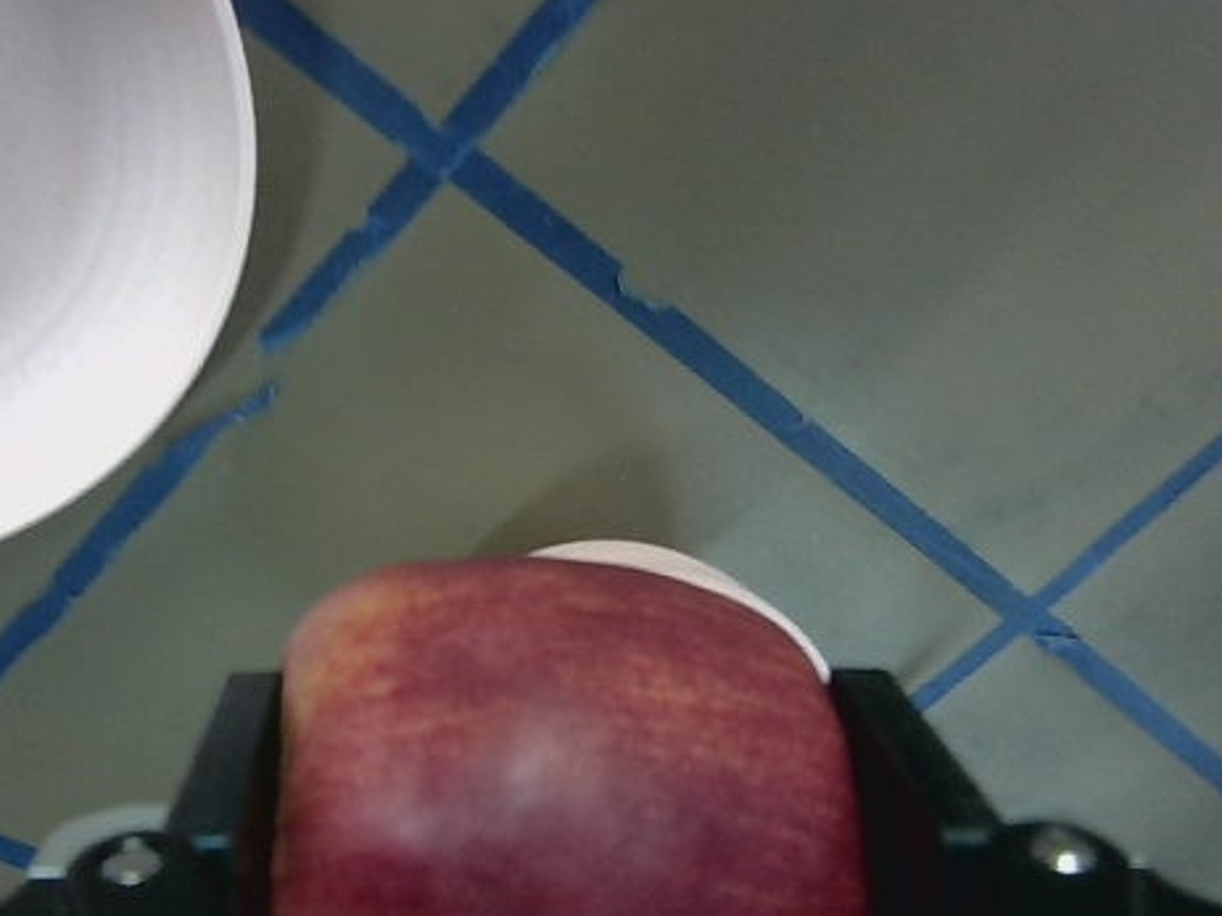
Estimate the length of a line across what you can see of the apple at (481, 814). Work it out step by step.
Real size ≈ 6.5 cm
Endpoints: (278, 814), (856, 814)
Apparent size = 856 − 278 = 578 px
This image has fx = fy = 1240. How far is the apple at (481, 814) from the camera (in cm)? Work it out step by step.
Distance from the camera = focal length × real size / apparent size = 1240 × 6.5 / 578 = 13.9 cm
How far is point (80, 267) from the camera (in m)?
0.265
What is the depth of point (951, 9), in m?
0.277
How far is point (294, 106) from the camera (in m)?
0.263
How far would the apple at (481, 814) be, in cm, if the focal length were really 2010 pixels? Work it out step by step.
Distance from the camera = focal length × real size / apparent size = 2010 × 6.5 / 578 = 22.6 cm
